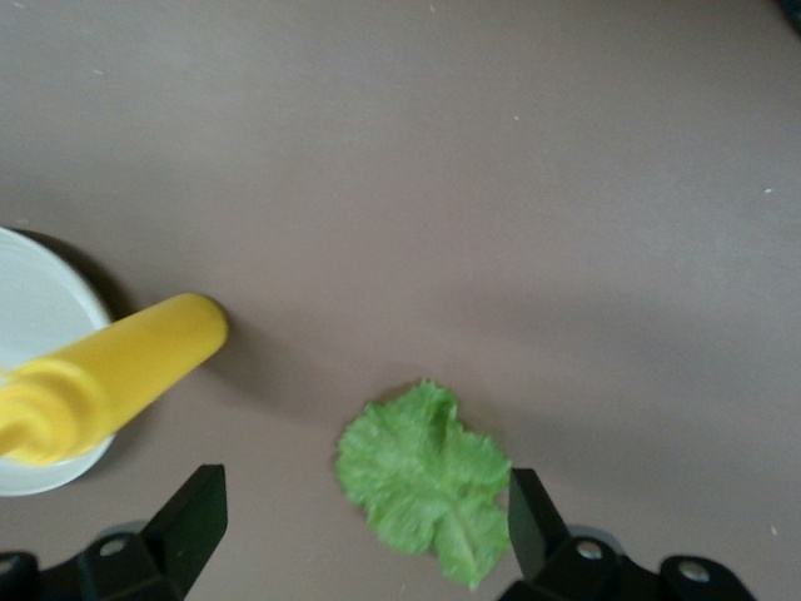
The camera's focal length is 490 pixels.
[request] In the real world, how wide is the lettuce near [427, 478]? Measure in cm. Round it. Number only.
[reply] 11
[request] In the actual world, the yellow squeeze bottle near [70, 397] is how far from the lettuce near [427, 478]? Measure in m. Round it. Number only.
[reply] 0.23
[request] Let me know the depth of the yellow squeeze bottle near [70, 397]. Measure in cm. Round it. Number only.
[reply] 20
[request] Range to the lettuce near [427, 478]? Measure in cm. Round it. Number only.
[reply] 35
